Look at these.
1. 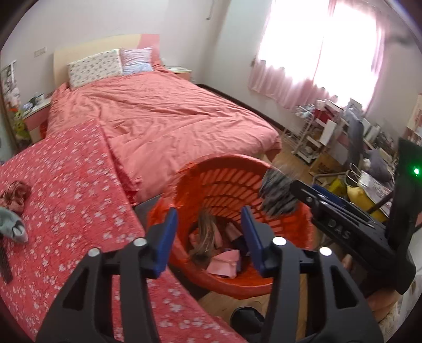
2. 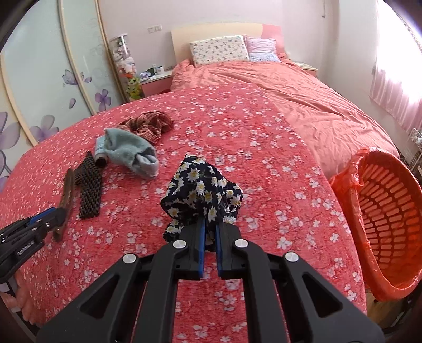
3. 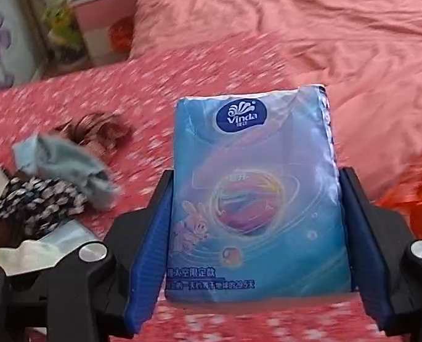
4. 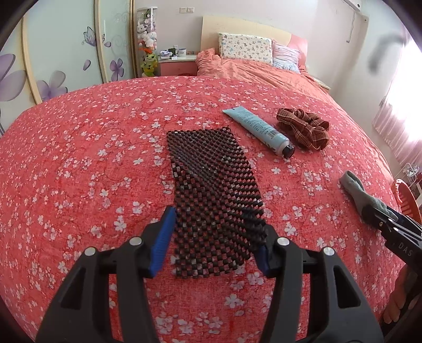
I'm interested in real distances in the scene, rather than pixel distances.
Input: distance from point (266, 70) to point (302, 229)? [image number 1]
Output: 231.9 cm
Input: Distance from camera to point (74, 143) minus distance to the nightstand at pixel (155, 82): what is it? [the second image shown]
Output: -129.3 cm
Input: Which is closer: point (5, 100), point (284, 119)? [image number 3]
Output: point (284, 119)
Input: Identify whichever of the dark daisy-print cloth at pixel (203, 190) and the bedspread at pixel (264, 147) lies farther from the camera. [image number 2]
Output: the bedspread
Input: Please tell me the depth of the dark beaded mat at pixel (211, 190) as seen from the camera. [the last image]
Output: 13.9 cm
